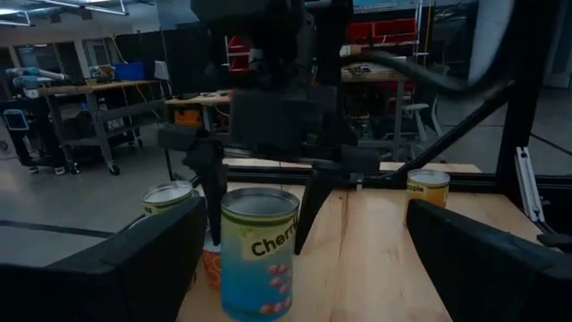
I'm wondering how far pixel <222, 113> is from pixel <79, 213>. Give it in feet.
5.9 feet

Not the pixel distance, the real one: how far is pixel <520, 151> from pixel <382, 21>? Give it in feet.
10.4 feet

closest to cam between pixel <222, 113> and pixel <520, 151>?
pixel <520, 151>

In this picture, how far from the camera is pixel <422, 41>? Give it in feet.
11.1 feet

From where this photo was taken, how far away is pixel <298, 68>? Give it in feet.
0.7 feet

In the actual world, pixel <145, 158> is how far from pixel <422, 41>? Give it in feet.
12.1 feet

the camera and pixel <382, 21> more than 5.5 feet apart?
yes

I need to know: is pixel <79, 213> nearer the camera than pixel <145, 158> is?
yes

